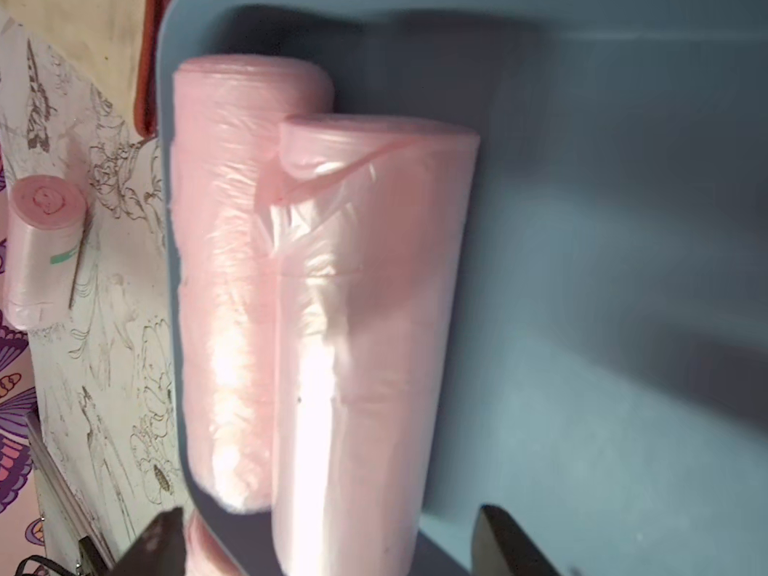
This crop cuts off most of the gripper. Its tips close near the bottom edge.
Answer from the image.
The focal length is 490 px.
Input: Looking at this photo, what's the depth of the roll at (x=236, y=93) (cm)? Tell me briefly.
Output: 13.0 centimeters or so.
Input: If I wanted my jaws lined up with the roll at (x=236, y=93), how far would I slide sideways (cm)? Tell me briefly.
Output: Estimate: 2.6 centimeters to the left.
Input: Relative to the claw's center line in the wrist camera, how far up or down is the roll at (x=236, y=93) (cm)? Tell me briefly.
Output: Roughly 6.7 centimeters up.
